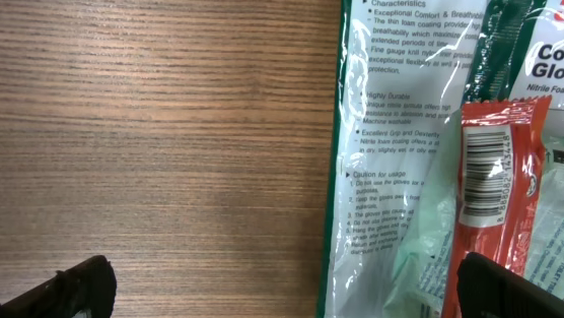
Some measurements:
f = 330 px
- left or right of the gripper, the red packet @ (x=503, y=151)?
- Right.
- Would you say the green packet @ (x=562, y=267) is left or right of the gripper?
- Right.
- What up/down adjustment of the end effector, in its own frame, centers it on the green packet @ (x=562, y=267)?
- 22 mm down.
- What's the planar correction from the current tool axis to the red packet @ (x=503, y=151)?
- 67 mm right / 30 mm up.
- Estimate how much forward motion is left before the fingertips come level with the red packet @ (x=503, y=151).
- Around 20 mm.
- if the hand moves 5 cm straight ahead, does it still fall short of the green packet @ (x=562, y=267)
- No.
